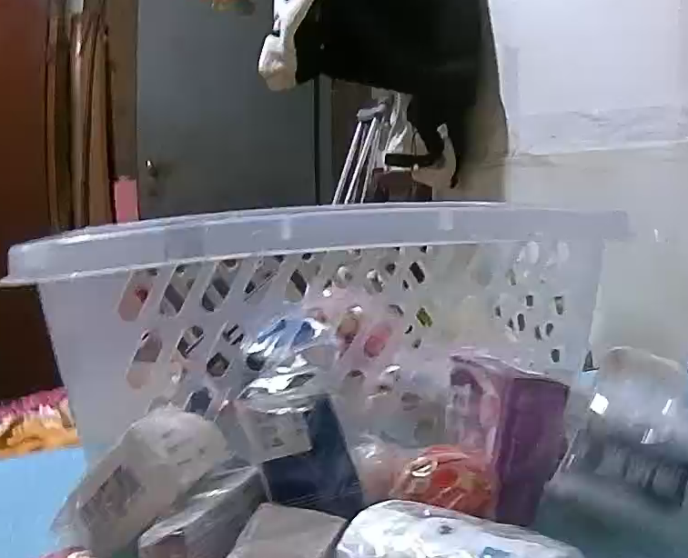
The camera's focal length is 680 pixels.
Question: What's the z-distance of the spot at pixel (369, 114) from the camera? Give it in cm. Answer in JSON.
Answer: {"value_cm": 202.0}

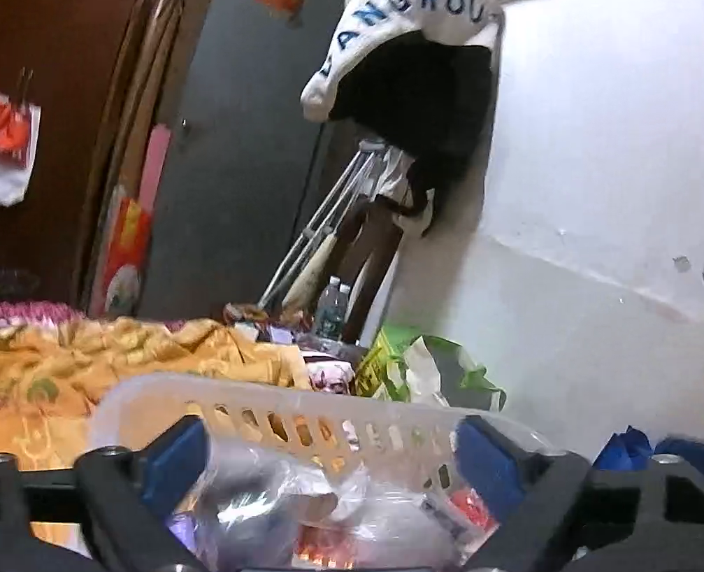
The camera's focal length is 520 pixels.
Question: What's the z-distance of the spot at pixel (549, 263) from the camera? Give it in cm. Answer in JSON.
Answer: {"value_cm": 107.0}

